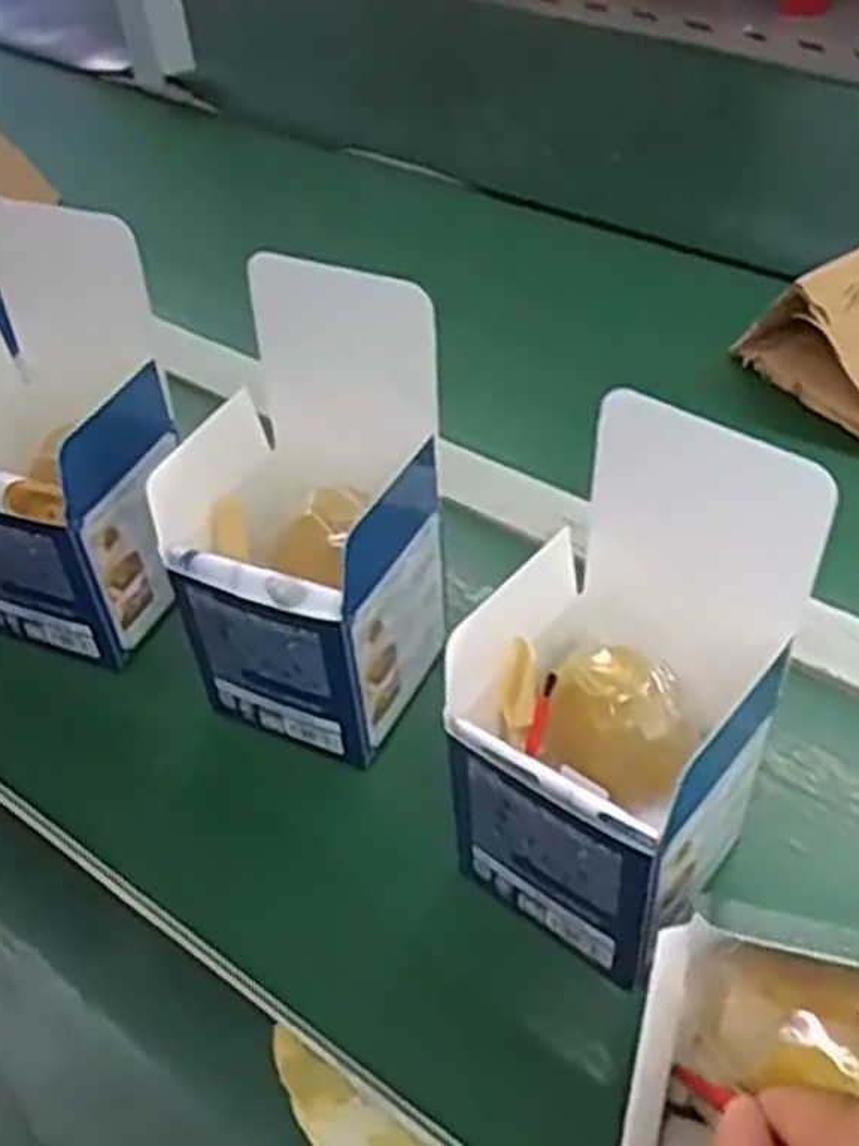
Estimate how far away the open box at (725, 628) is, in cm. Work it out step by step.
Endpoints: (734, 430), (540, 928)
True size: about 18.0 cm
Size in pixels = sqrt((734 - 540)^2 + (928 - 430)^2) = 534 px
Focal length: about 1100 px
Depth = focal length * true size / size in pixels = 1100 * 18.0 / 534 = 37.1 cm
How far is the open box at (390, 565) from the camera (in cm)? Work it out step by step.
Endpoints: (296, 258), (296, 741)
True size: about 19.7 cm
Size in pixels = 741 - 258 = 483 px
Depth = focal length * true size / size in pixels = 1100 * 19.7 / 483 = 44.9 cm
